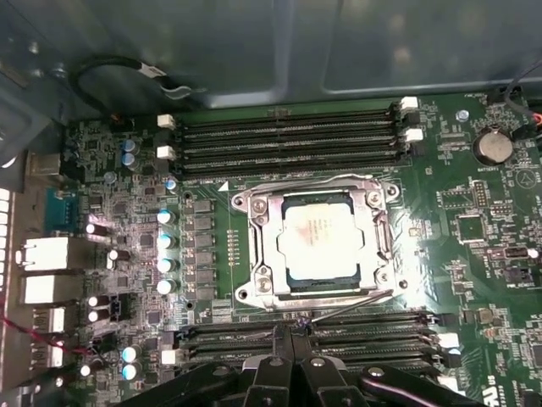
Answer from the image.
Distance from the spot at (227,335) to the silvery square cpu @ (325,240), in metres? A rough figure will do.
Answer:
0.08 metres.
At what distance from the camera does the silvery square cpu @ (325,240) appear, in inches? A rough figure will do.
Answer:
8 inches.
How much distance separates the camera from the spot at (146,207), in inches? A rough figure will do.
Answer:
8 inches.
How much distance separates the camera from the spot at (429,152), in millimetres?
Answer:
213 millimetres.
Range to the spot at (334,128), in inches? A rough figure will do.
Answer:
8 inches.
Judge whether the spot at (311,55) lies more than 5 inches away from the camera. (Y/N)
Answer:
Y.
